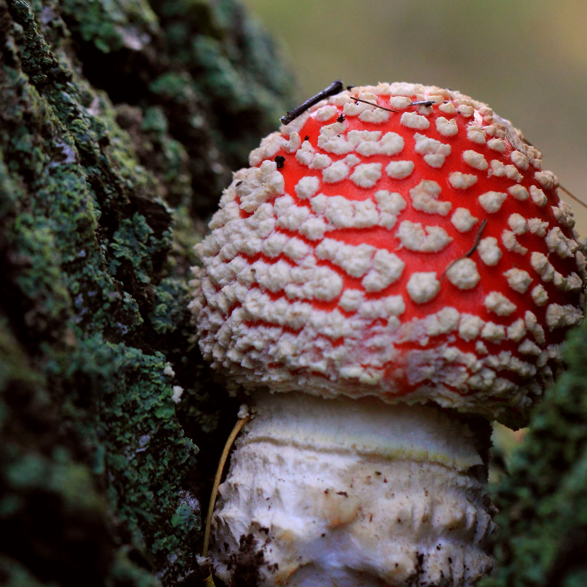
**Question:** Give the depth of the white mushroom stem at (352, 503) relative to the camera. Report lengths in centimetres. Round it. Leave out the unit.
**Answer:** 14

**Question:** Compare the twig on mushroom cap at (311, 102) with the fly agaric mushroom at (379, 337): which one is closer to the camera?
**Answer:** fly agaric mushroom

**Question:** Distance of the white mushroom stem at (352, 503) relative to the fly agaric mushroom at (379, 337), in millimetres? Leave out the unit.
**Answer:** 26

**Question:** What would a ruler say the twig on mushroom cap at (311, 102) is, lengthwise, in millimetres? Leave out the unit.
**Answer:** 12

